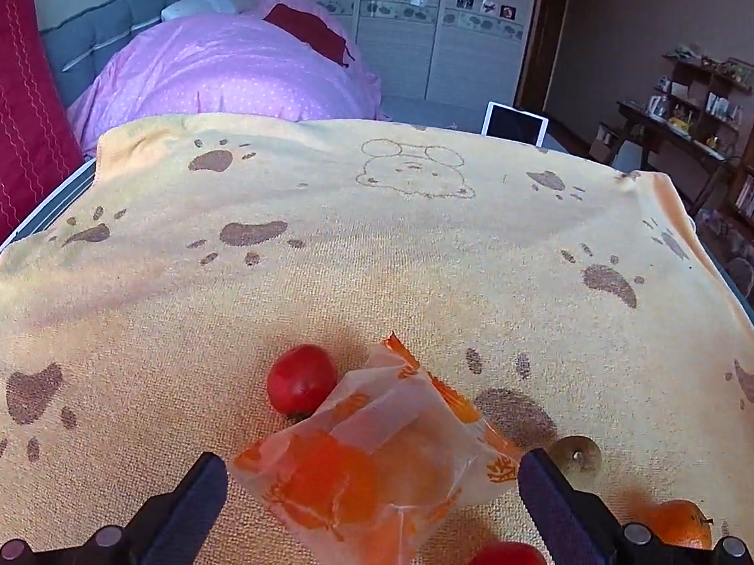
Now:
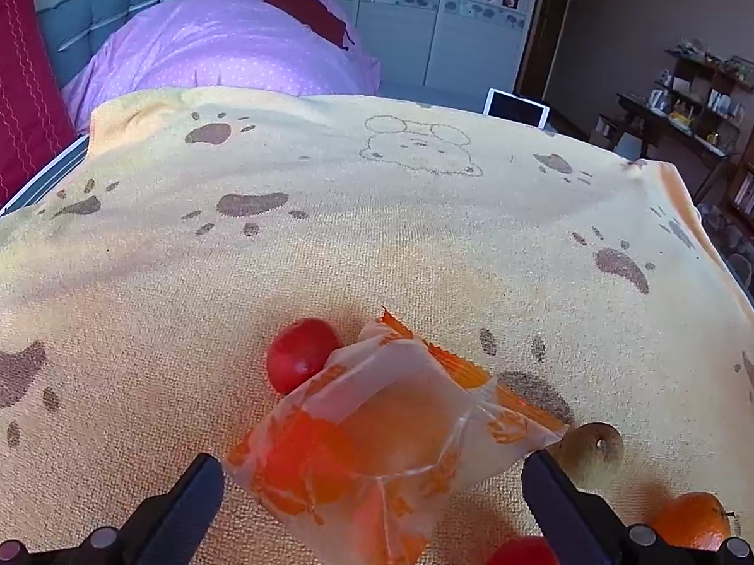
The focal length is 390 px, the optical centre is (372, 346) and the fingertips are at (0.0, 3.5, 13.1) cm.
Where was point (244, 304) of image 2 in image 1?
[247, 330]
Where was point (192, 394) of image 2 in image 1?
[200, 413]
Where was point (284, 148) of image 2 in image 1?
[284, 175]
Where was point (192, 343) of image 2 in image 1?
[199, 367]
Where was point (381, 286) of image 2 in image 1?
[373, 311]
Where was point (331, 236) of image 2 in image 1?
[326, 265]
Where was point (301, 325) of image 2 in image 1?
[299, 350]
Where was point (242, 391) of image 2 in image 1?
[245, 410]
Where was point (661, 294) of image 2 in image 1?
[650, 307]
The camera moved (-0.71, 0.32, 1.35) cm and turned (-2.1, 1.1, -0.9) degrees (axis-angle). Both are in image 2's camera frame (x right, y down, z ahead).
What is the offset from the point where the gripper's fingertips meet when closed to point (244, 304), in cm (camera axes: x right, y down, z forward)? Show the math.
Match in image 1: (247, 330)
Lens distortion: small
Corrected for the turn = (247, 330) rotated by (2.1, -1.1, 0.9) degrees = (239, 313)
Shift in y = 313 - 304 = 9 px, too small to triangulate
Estimated depth ≈ 16.2 cm
Right of the camera ≈ -5.6 cm
Down from the camera ≈ -1.8 cm
Offset = (right, down, depth) - fingertips = (-5.6, -1.8, 16.2) - (0.0, 3.5, 13.1) = (-5.6, -5.3, 3.1) cm
Is that point where the fingertips would close? no
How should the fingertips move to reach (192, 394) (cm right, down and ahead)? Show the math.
Match in image 1: (200, 413)
Lens distortion: too large to triangulate
Estimated depth ≈ 13.7 cm
Right of the camera ≈ -6.9 cm
Down from the camera ≈ 1.8 cm
Offset = (right, down, depth) - fingertips = (-6.9, 1.8, 13.7) - (0.0, 3.5, 13.1) = (-6.9, -1.7, 0.6) cm
Is that point where the fingertips would close? no
